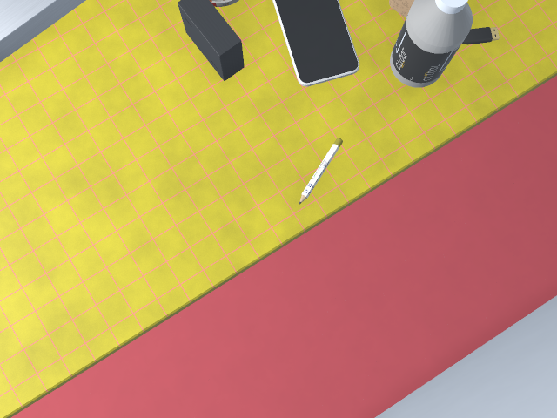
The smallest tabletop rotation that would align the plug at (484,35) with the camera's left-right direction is 8 deg.
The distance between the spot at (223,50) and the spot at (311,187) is 0.180 m.
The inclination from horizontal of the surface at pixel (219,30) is 0 deg.
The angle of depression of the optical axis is 79 deg.
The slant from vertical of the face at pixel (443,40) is 31 deg.
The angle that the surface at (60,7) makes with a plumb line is 0 deg.
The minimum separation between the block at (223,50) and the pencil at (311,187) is 0.141 m.
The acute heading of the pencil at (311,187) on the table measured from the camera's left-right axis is 58 deg.
